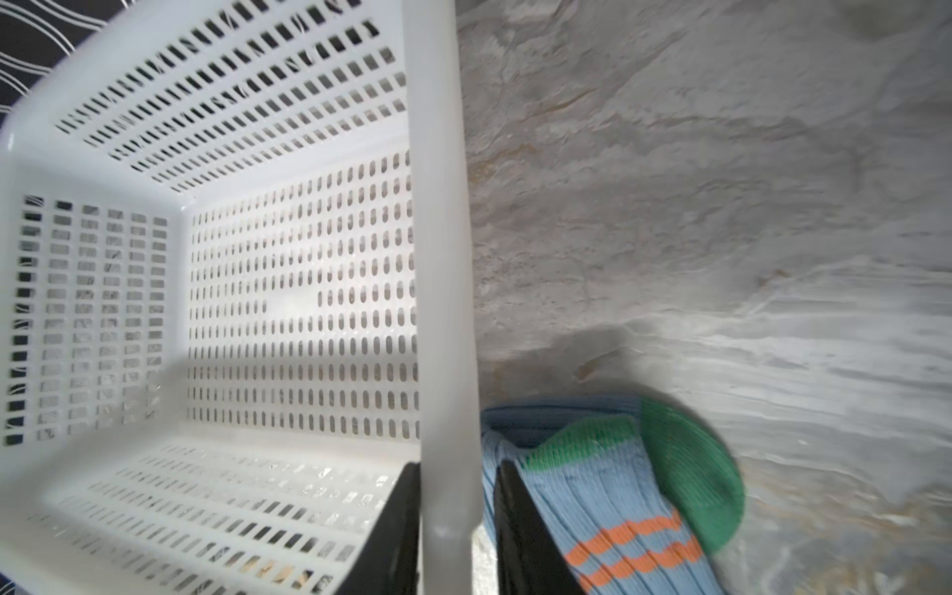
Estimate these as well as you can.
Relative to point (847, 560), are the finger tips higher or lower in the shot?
higher
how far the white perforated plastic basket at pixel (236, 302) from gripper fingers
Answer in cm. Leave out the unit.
25.3
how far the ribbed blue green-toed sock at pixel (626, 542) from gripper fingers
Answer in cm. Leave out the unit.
10.7
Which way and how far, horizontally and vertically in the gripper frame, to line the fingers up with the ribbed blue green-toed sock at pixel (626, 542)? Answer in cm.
7.3 right; 7.4 down
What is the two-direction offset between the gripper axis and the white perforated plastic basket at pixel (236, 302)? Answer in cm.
18.4 left; 3.7 down
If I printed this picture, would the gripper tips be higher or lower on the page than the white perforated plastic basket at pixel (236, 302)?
lower
